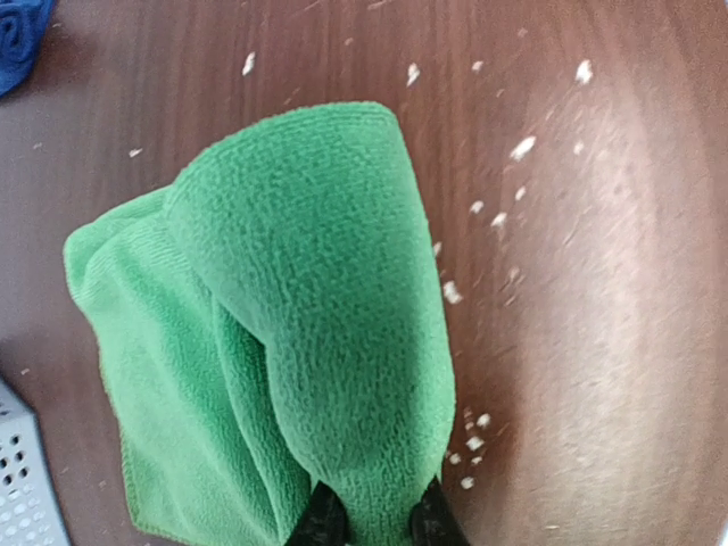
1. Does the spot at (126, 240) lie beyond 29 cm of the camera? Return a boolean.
False
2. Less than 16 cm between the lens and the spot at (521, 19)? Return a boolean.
True
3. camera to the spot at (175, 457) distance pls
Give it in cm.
Roughly 13.4 cm
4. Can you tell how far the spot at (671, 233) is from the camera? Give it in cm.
Roughly 8.7 cm
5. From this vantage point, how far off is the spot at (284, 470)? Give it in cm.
Roughly 9.4 cm
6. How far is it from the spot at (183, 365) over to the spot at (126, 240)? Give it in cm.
Roughly 5.4 cm
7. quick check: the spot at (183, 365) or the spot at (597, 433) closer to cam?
The spot at (597, 433)
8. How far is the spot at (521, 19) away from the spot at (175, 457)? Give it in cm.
Roughly 20.6 cm
